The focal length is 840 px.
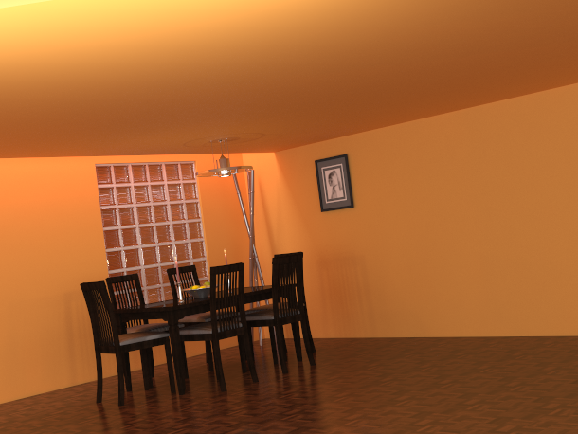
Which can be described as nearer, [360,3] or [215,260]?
[360,3]

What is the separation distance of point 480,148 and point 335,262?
1.70 m

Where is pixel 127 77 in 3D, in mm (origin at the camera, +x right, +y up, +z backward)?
(-709, 613, -3667)

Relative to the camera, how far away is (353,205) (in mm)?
7123

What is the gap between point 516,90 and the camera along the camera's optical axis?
18.8ft

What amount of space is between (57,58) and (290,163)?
14.8 ft

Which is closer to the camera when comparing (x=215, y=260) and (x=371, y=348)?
(x=371, y=348)

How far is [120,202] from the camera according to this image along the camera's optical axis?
273 inches

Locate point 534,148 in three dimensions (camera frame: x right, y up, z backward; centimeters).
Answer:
(173, 48, -599)

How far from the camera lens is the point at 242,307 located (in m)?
5.57

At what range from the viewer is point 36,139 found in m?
5.10

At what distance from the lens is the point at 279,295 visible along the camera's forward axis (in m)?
5.85

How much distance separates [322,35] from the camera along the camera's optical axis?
133 inches

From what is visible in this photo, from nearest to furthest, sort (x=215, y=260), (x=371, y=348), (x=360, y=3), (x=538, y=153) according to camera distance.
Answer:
(x=360, y=3) < (x=538, y=153) < (x=371, y=348) < (x=215, y=260)

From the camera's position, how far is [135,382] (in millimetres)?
6196

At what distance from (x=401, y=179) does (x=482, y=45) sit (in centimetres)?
281

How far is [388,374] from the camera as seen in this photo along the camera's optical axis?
5.25 meters

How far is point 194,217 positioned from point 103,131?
247 centimetres

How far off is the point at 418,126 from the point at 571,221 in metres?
1.43

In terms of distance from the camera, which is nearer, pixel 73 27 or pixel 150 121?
pixel 73 27

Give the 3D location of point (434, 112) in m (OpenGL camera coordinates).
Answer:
(1.08, 0.78, -6.31)

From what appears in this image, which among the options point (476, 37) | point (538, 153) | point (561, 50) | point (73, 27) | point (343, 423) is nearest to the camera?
point (73, 27)

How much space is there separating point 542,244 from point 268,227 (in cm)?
269
